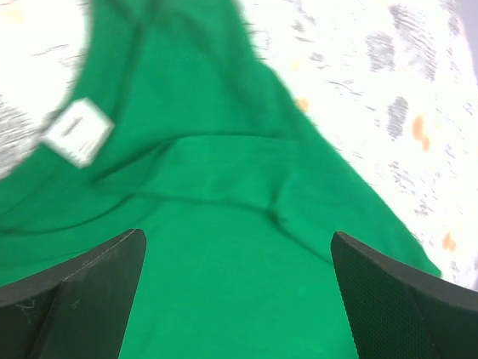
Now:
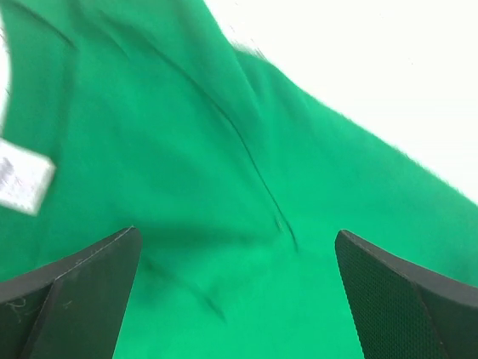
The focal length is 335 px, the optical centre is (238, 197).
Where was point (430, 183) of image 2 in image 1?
[354, 186]
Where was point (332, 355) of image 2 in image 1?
[290, 333]
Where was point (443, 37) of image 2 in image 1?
[359, 77]
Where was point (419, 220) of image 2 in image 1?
[348, 216]
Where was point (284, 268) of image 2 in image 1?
[254, 257]
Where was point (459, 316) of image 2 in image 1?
on the gripper
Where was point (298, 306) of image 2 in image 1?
[264, 291]
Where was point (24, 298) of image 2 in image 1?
on the gripper
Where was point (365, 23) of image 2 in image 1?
[310, 63]
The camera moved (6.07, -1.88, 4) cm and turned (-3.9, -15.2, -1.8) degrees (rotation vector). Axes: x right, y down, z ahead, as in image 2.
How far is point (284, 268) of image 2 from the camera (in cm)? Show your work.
Match in image 1: (254, 257)
Lens distortion: small
Corrected for the turn = (254, 257) rotated by (3.9, 15.2, 1.8) degrees = (344, 238)
Parallax in x = 344 − 284 = 60 px
Pixels from centre = 344 − 238 = 106 px
Depth = (focal length × move right − pixels from centre × move ahead) / parallax = (335 × 6.07 − 106 × 4) / 60 = (2033.45 − 424) / 60 = 1609.45 / 60 = 26.8 cm
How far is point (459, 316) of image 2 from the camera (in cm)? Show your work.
Match in image 1: it moves with the camera, so can't triangulate
Depth ≈ 6.6 cm
